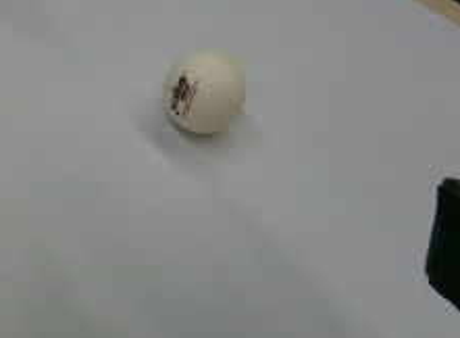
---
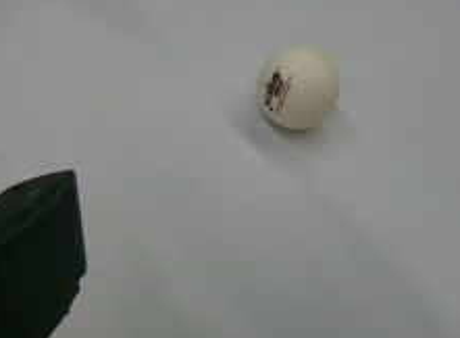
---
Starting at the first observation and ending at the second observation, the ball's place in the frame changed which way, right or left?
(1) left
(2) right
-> 2
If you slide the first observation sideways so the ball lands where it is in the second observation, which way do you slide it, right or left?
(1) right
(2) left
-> 1
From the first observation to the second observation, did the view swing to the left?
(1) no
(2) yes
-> 2
